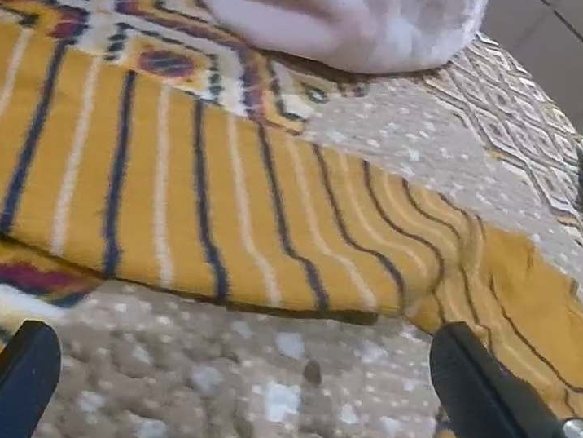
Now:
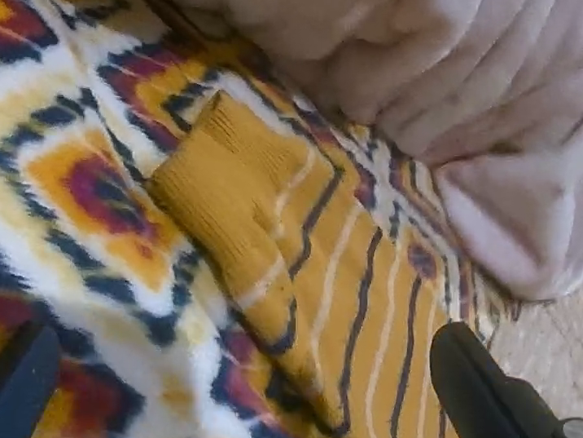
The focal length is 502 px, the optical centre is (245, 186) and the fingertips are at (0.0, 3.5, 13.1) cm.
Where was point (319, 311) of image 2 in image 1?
out of view
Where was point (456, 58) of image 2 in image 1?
out of view
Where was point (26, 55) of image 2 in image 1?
out of view
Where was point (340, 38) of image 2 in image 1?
out of view
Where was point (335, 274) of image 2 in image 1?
[8, 98]
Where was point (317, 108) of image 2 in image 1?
out of view
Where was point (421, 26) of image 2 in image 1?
out of view
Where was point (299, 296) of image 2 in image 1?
out of view
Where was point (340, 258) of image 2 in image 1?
[14, 84]
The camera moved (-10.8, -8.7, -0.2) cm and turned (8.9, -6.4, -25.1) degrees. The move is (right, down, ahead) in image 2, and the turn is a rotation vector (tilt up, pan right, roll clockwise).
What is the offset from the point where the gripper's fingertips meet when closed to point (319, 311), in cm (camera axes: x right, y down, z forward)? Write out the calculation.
In image 1: out of view, so can't triangulate
Estimated depth ≈ 20.8 cm
Right of the camera ≈ 3.2 cm
Down from the camera ≈ 5.3 cm
Offset = (right, down, depth) − fingertips = (3.2, 5.3, 20.8) − (0.0, 3.5, 13.1) = (3.2, 1.8, 7.7) cm
Between the fingers? no
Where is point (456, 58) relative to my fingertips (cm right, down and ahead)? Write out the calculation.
In image 1: out of view, so can't triangulate
Estimated depth ≈ 27.9 cm
Right of the camera ≈ 12.8 cm
Down from the camera ≈ -7.8 cm
Offset = (right, down, depth) − fingertips = (12.8, -7.8, 27.9) − (0.0, 3.5, 13.1) = (12.8, -11.3, 14.8) cm
Between the fingers? no
